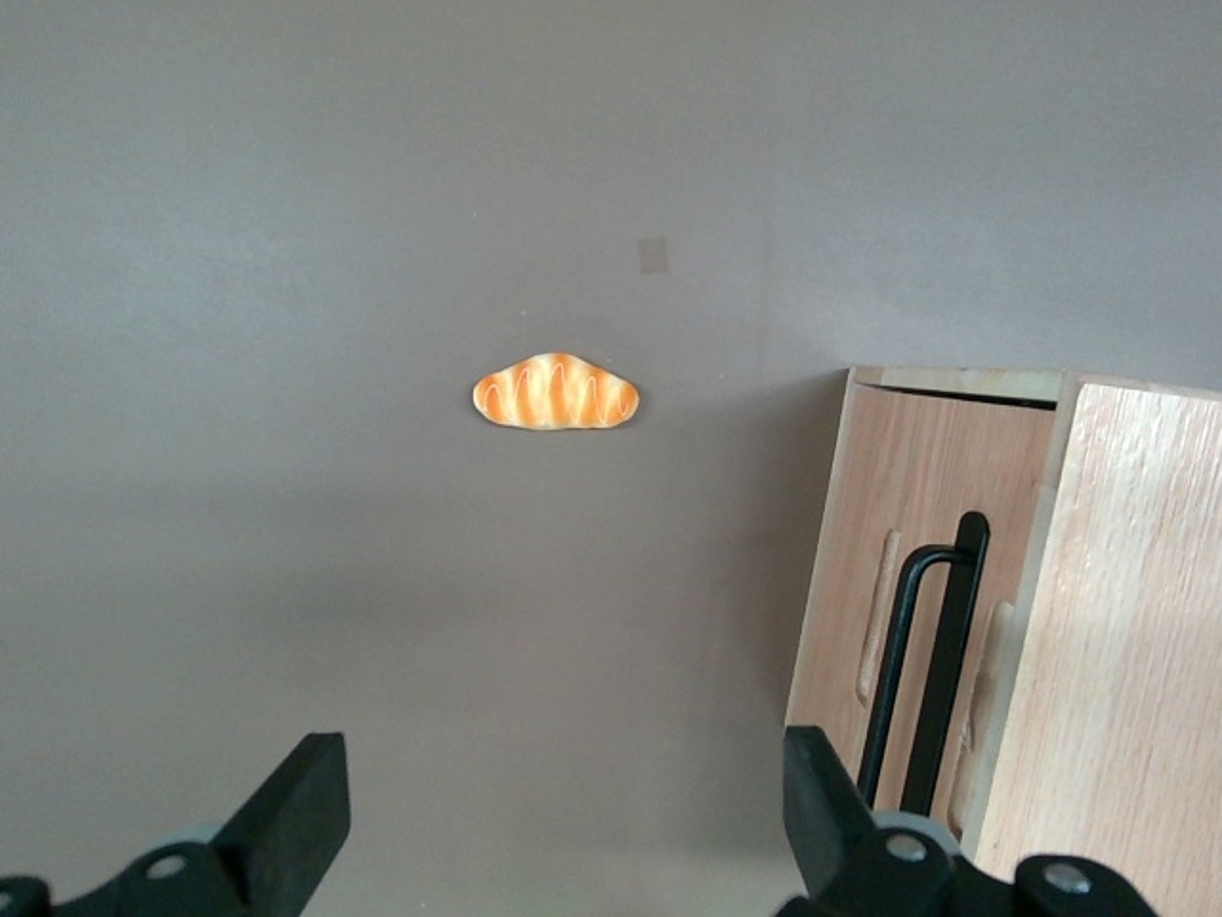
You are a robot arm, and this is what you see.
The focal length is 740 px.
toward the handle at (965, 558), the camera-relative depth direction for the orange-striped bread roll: closer
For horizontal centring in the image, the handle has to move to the left.
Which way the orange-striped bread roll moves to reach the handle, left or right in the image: right.
